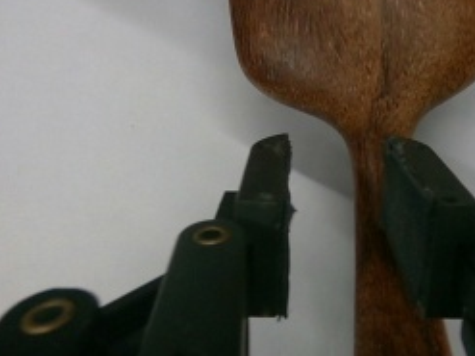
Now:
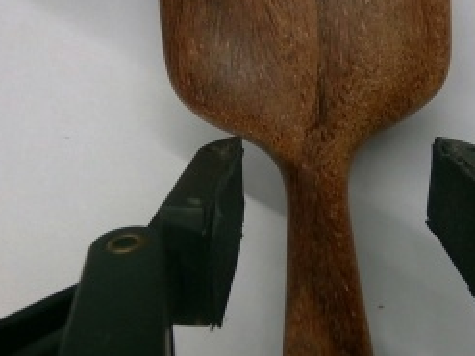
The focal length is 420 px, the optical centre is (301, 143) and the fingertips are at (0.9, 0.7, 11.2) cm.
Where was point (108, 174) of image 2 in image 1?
[174, 160]
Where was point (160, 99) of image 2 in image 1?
[221, 89]
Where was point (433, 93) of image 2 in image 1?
out of view
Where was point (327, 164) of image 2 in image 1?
[392, 132]
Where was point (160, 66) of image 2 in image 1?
[227, 52]
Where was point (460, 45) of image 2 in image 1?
out of view
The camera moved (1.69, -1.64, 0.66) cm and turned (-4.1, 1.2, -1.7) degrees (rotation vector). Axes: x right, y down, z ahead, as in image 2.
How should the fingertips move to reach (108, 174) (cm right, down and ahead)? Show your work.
In image 1: (174, 160)
Lens distortion: small
Corrected for the turn = (174, 160) rotated by (4.1, -1.2, 1.7) degrees = (164, 126)
Disparity in x = 164 - 108 = 56 px
Pixels from centre = 164 - 301 = -137 px
Depth = (focal length * move right - pixels from centre * move ahead) / disparity = (420 * 1.69 - (-137) * 0.66) / 56 = (709.8 - (-90.42)) / 56 = 800.22 / 56 = 14.3 cm
Right of the camera = (x - centre x) * depth / focal length = (108 - 301) * 14.3 / 420 = -6.6 cm
Down from the camera = (y - centre y) * depth / focal length = (174 - 143) * 14.3 / 420 = 1.1 cm
Offset = (right, down, depth) - fingertips = (-6.6, 1.1, 14.3) - (0.9, 0.7, 11.2) = (-7.5, 0.4, 3.1) cm
Would the fingertips close on that exact spot? no
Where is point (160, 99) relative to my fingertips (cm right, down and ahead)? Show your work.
In image 1: (221, 89)
Lens distortion: small
Corrected for the turn = (221, 89) rotated by (4.1, -1.2, 1.7) degrees = (213, 55)
Disparity in x = 213 - 160 = 53 px
Pixels from centre = 213 - 301 = -88 px
Depth = (focal length * move right - pixels from centre * move ahead) / disparity = (420 * 1.69 - (-88) * 0.66) / 53 = (709.8 - (-58.08)) / 53 = 767.88 / 53 = 14.5 cm
Right of the camera = (x - centre x) * depth / focal length = (160 - 301) * 14.5 / 420 = -4.9 cm
Down from the camera = (y - centre y) * depth / focal length = (99 - 143) * 14.5 / 420 = -1.5 cm
Offset = (right, down, depth) - fingertips = (-4.9, -1.5, 14.5) - (0.9, 0.7, 11.2) = (-5.8, -2.2, 3.3) cm
Would the fingertips close on that exact spot? no
